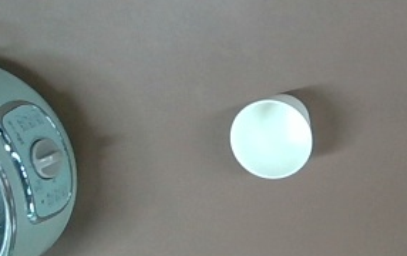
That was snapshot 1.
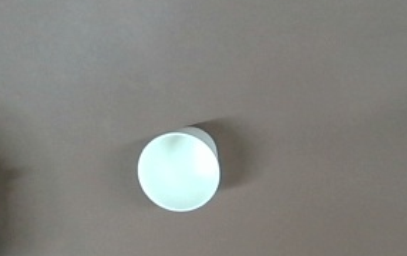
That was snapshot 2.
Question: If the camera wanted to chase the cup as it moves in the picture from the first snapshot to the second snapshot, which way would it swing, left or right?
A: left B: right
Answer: A

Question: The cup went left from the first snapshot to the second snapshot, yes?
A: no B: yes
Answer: B

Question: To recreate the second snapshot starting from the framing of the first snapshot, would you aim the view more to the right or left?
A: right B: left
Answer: A

